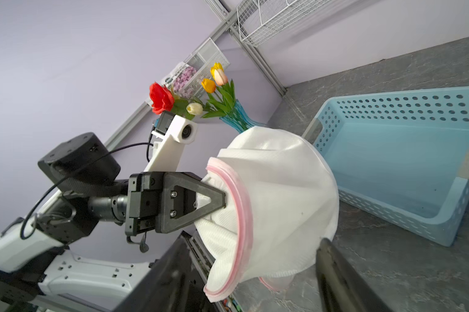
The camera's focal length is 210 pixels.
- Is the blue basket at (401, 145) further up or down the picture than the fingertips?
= Up
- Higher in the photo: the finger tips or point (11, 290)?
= The finger tips
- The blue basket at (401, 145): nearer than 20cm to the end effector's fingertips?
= No
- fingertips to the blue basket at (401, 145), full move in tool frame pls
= Right by 29.1cm, then down by 11.0cm, then forward by 29.1cm
